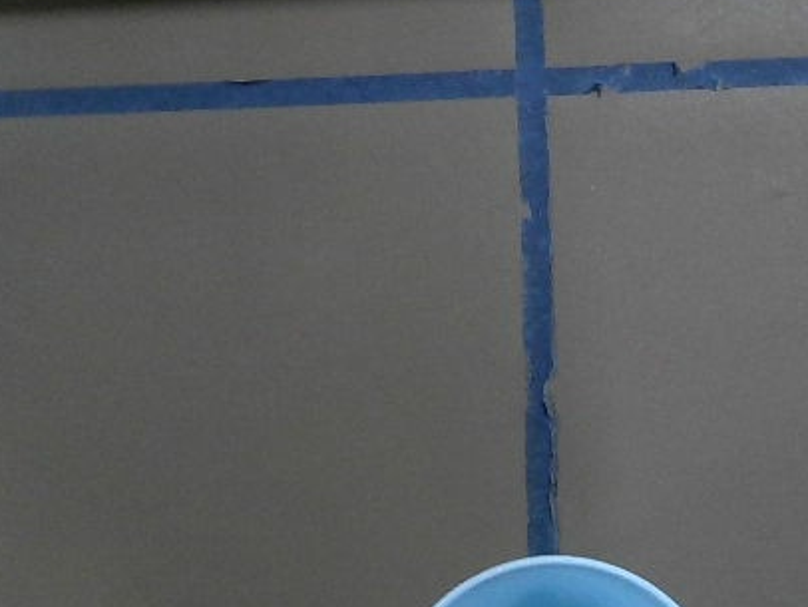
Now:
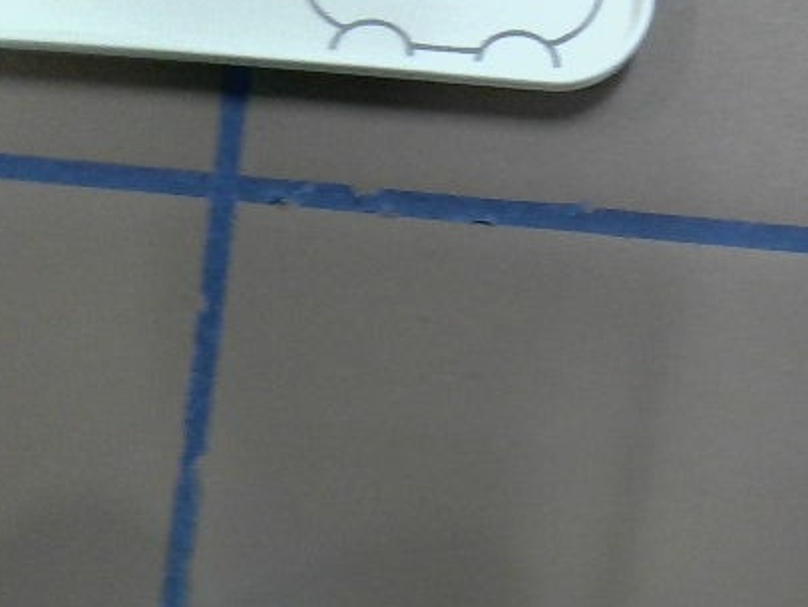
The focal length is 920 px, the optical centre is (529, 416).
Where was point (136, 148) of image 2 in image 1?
[422, 54]
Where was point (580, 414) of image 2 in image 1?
out of view
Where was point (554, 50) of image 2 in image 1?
out of view
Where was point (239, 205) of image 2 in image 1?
[550, 100]
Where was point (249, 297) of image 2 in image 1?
[577, 197]
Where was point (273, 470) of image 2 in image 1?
[637, 384]
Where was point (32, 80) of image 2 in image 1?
out of view
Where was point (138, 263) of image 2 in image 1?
[445, 177]
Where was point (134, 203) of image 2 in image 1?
[430, 114]
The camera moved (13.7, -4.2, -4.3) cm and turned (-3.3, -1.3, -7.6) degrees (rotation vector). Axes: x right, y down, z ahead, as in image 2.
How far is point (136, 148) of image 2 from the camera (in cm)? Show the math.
In image 1: (422, 54)
Lens distortion: small
Without the rotation = (422, 54) rotated by (3.3, 1.3, 7.6) degrees = (494, -18)
Shift in x = 494 - 136 = 358 px
Pixels from centre = 494 - 529 = -35 px
Depth = (focal length * move right - pixels from centre * move ahead) / shift = (920 * 13.7 - (-35) * (-4.3)) / 358 = (12604 - 150.5) / 358 = 12453.5 / 358 = 34.8 cm
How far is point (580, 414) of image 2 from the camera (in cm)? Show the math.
In image 1: out of view, so can't triangulate
Depth by eye ≈ 33.2 cm
